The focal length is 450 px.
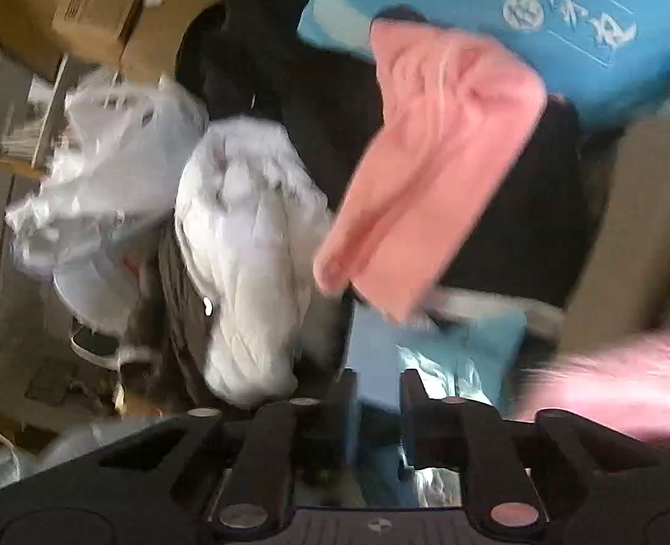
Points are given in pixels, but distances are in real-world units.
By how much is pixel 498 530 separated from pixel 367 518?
0.018 m

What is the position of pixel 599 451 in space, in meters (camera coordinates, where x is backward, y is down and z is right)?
(-0.065, 0.032, 0.046)

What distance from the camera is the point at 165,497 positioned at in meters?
0.054

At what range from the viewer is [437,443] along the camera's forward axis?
0.085 meters

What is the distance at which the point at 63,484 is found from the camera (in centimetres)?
5.4

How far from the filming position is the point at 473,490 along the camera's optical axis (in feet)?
0.195

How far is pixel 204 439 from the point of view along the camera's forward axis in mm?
75

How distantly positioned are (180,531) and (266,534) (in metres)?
0.012

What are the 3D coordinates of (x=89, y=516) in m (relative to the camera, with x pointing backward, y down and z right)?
(-0.047, 0.032, -0.034)

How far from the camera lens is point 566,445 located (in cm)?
6.6

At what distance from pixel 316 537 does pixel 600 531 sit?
0.127ft

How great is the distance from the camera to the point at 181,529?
4.7cm

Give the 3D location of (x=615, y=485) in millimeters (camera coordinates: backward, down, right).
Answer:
(-52, 32, 41)

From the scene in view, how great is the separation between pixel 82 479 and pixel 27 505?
0.011m

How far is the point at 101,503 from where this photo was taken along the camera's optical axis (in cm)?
5.1

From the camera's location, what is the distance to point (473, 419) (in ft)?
0.272
